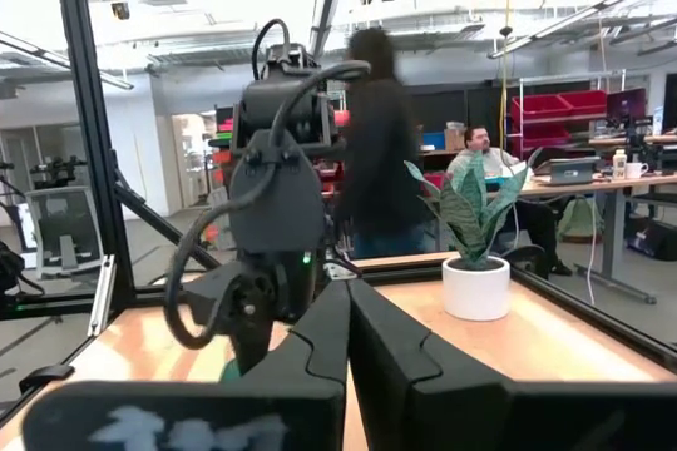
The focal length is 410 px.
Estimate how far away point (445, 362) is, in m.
0.063
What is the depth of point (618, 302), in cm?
239.3
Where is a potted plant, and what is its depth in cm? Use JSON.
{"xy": [474, 217], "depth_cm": 56.8}
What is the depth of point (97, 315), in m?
0.674
